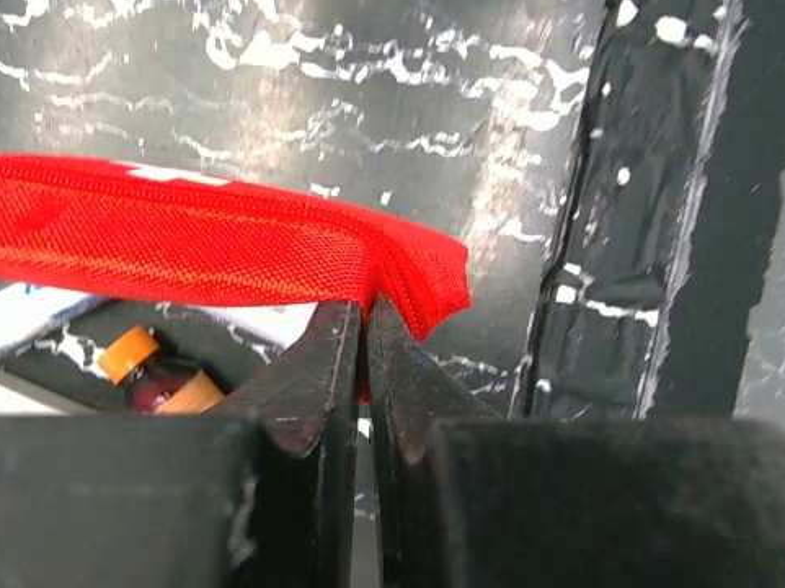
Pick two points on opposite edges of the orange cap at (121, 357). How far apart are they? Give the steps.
Actual size ≈ 2.8 cm
Endpoints: (105, 372), (149, 333)
Size in the image = sqrt((149 - 105)^2 + (372 - 333)^2) = 59 px
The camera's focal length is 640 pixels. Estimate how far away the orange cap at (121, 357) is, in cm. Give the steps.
Distance from the camera = focal length * actual size / size in the image = 640 * 2.8 / 59 = 30.4 cm
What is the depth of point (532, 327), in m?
0.36
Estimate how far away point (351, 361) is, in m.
0.10
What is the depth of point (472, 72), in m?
0.36
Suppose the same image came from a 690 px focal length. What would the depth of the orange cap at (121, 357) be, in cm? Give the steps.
Distance from the camera = focal length * actual size / size in the image = 690 * 2.8 / 59 = 32.7 cm
